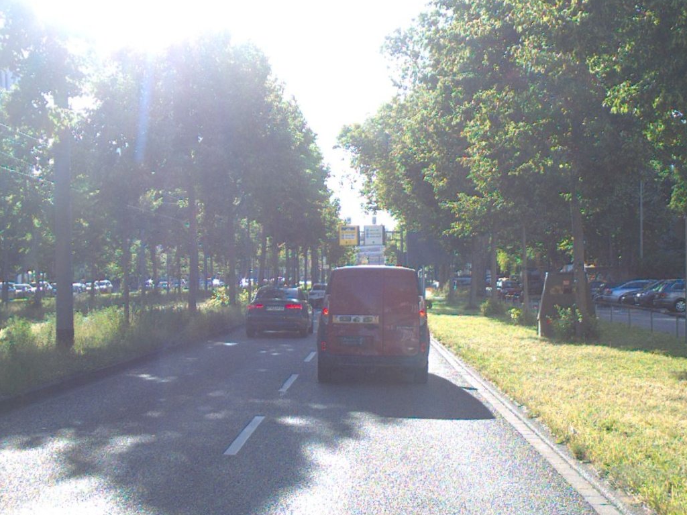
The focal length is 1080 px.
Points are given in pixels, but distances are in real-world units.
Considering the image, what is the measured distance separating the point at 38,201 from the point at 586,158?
35.8 meters

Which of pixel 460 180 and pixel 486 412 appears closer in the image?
pixel 486 412

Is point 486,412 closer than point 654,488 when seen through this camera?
No

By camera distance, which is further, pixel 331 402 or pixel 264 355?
pixel 264 355

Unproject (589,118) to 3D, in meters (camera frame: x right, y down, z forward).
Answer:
(5.72, -3.09, 25.04)

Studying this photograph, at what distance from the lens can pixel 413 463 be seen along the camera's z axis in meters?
9.44

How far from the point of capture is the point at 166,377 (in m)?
18.0

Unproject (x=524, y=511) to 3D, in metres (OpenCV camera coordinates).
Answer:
(1.27, 1.69, 7.48)

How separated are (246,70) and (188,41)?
7.45 ft

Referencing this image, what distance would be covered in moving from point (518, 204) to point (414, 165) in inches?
802

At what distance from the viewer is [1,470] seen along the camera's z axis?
9.14m

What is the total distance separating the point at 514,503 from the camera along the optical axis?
770cm

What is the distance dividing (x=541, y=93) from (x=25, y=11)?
1369 centimetres

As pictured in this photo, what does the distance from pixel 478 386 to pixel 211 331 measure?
14.2 m

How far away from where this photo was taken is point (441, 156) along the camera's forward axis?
46983mm

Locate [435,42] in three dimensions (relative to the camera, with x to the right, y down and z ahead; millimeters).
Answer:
(2162, -4797, 25378)

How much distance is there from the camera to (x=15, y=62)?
16012 mm

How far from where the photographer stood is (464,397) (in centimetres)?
1511

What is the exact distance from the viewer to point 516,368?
1878 cm

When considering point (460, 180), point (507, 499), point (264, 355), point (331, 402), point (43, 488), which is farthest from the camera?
point (460, 180)

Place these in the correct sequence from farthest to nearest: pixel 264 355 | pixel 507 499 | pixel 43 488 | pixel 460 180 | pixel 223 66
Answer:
pixel 460 180 > pixel 223 66 > pixel 264 355 > pixel 43 488 > pixel 507 499

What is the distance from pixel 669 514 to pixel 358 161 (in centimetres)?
6937

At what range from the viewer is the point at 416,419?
41.2 ft
